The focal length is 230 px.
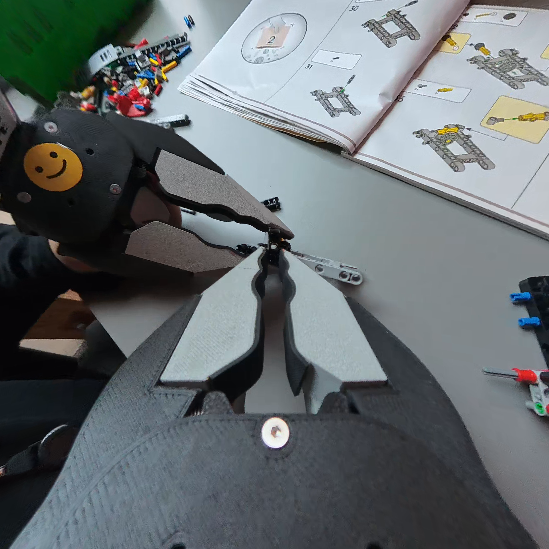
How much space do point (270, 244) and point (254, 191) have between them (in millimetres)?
106

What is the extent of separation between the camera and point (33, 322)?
11.83 inches

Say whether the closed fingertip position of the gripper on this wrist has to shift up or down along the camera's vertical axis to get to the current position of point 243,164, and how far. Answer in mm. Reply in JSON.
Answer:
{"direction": "up", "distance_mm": 105}

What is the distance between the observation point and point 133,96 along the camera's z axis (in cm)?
32.7

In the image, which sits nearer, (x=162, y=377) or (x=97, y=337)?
(x=162, y=377)

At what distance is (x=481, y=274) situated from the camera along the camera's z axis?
0.16m

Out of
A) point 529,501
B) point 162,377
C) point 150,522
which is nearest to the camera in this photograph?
point 150,522

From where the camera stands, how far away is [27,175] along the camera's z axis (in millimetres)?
120

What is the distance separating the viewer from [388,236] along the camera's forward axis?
0.19m

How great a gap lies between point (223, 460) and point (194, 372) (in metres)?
0.03

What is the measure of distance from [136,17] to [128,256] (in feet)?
1.74

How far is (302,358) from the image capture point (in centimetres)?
7.0

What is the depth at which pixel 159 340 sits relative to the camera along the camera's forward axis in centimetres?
7.5

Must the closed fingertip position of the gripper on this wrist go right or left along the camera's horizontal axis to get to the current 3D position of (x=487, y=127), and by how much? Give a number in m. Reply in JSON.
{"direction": "right", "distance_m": 0.173}

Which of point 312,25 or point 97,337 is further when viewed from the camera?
point 97,337

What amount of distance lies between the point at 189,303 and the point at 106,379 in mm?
325

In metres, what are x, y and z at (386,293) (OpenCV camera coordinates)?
(0.086, 0.015, 0.178)

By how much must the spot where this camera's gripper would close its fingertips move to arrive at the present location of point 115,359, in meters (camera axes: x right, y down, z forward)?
(-0.233, 0.139, 0.185)

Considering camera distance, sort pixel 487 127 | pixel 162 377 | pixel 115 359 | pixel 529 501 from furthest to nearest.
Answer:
1. pixel 115 359
2. pixel 487 127
3. pixel 529 501
4. pixel 162 377

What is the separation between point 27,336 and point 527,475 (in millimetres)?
1214

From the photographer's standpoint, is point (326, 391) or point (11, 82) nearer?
point (326, 391)

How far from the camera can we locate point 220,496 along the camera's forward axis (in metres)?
0.04

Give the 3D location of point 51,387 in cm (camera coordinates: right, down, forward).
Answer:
(-25.1, 12.7, 25.9)

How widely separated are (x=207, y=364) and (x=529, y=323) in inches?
7.71

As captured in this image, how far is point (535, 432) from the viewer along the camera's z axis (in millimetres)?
136

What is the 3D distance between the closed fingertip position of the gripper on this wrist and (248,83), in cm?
24.6

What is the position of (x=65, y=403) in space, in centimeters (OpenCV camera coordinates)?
(-22.6, 14.0, 24.9)
